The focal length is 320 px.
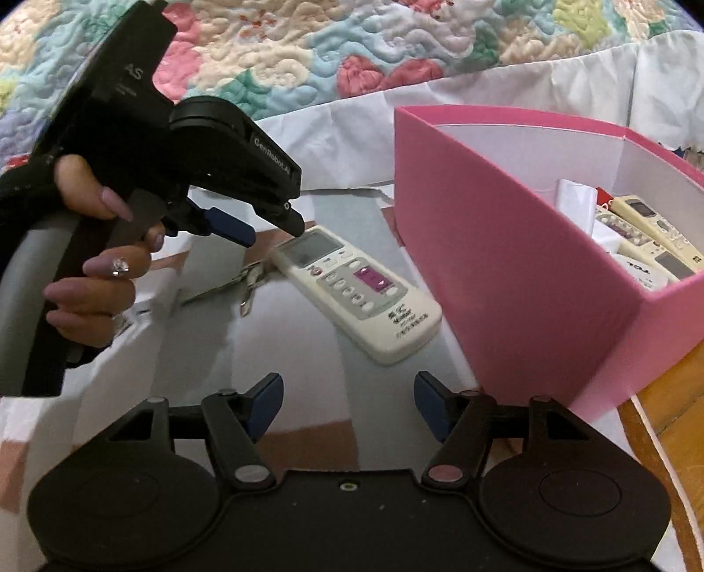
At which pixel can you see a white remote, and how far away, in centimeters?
(355, 293), 21.0 centimeters

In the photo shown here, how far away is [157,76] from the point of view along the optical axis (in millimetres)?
245

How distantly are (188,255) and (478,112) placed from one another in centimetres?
29.3

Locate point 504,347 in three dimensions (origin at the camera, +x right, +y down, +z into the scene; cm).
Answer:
(7.0, 1.9, 13.6)

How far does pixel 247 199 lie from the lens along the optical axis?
0.581 feet

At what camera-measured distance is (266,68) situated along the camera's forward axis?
25.5cm

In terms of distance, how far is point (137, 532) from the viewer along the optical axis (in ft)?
0.12

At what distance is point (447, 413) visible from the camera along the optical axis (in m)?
0.09

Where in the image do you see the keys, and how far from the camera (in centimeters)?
(250, 280), 25.4 centimeters

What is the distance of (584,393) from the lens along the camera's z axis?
8.7cm

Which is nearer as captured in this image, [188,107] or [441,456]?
[441,456]

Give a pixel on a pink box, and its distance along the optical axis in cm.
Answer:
[519,263], 10.9 cm

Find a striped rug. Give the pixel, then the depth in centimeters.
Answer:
[308, 366], 19.4 centimeters

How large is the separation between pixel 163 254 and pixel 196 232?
0.12 meters

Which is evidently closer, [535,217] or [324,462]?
[535,217]

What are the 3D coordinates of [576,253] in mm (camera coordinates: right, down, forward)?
(66, -15, 78)

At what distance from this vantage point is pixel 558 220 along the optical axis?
82 mm

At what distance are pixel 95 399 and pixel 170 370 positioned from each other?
74 millimetres

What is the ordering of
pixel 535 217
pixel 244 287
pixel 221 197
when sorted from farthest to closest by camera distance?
pixel 221 197
pixel 244 287
pixel 535 217

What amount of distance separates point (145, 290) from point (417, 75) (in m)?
0.31

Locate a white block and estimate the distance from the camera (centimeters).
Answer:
(574, 204), 15.5 centimeters

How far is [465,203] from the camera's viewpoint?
14.1 cm
